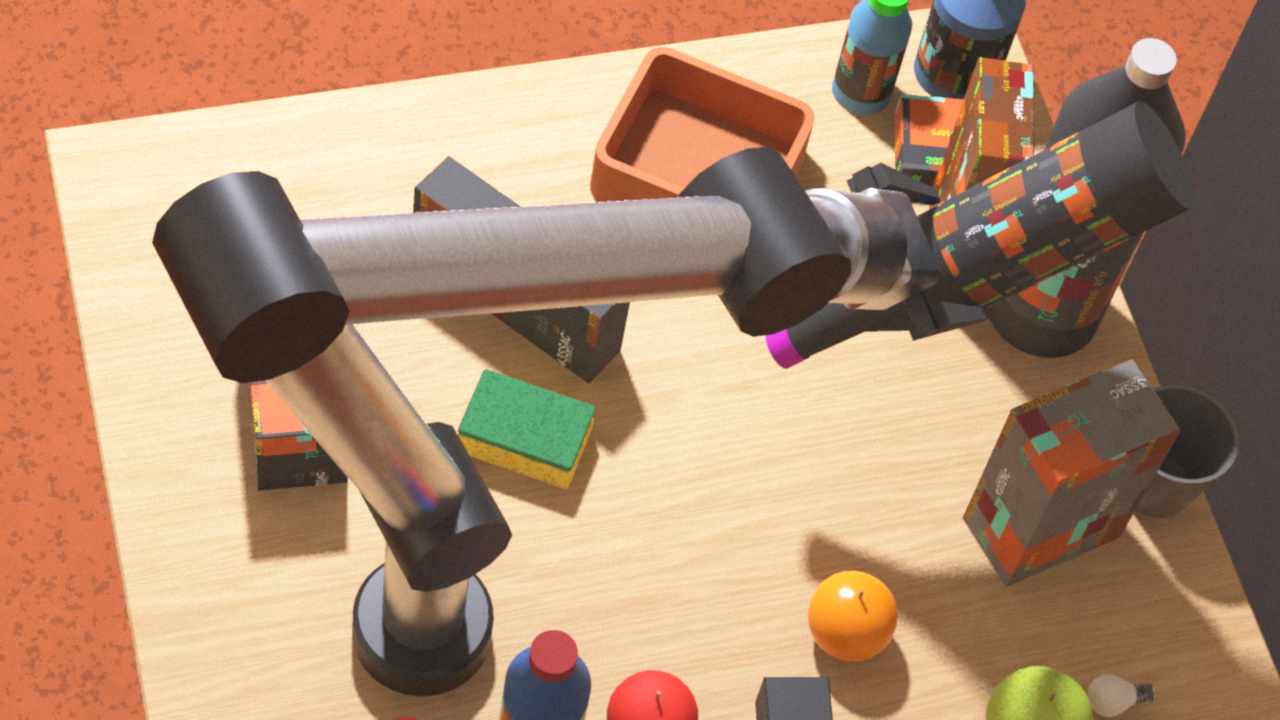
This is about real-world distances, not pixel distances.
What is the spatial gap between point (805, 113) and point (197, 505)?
553 mm

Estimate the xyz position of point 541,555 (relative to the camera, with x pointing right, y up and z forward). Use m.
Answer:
(-0.069, -0.137, 1.839)

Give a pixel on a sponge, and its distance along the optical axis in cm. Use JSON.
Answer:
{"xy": [526, 428], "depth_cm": 185.4}

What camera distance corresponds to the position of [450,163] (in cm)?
189.7

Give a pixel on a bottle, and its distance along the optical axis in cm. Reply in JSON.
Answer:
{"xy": [1028, 224], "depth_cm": 167.0}

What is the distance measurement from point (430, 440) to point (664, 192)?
18.70 inches

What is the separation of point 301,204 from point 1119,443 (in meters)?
0.641

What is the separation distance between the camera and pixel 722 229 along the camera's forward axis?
1428 millimetres

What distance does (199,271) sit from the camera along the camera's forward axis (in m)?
1.288

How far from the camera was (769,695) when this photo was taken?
1753 millimetres

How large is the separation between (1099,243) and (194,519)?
650 mm

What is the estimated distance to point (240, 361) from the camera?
1299 millimetres

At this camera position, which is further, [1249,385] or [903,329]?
[1249,385]

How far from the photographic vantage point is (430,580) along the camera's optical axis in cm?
163.0

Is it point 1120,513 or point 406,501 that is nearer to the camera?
point 406,501

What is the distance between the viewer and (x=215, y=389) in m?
1.881

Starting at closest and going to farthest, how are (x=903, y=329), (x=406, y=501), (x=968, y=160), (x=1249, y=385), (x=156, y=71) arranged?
(x=406, y=501), (x=903, y=329), (x=968, y=160), (x=1249, y=385), (x=156, y=71)

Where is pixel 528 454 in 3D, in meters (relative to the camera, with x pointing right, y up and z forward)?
(-0.079, -0.067, 1.844)

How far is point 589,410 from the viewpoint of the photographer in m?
1.868
